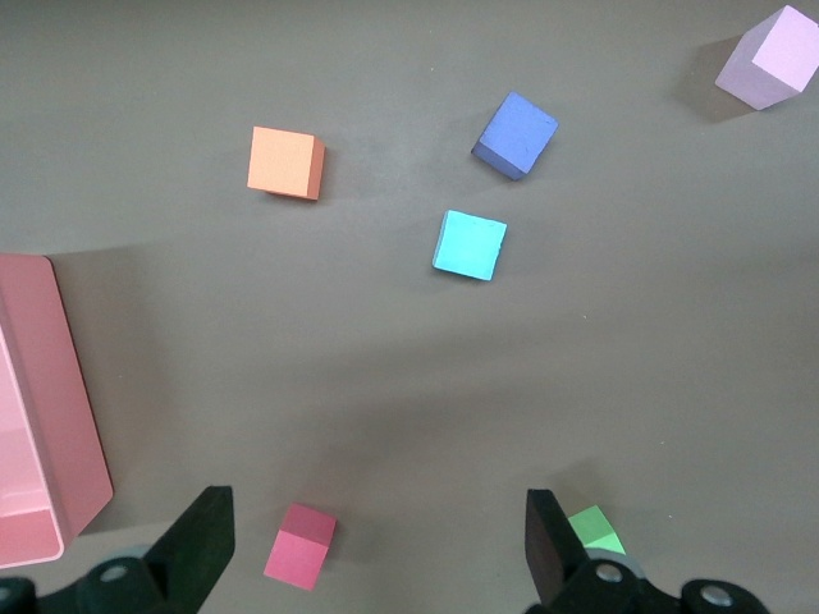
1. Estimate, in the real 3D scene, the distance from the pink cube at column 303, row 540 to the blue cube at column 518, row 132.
48.8 centimeters
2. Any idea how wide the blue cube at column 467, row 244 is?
6.0 centimeters
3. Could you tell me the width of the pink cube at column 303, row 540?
5.7 centimeters
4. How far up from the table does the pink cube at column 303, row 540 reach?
5.8 centimeters
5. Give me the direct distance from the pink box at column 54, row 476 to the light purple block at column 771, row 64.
82.0 centimeters
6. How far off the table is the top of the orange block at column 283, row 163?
6.2 centimeters
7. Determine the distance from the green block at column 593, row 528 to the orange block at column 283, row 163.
53.1 centimeters
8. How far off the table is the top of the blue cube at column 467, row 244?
6.1 centimeters
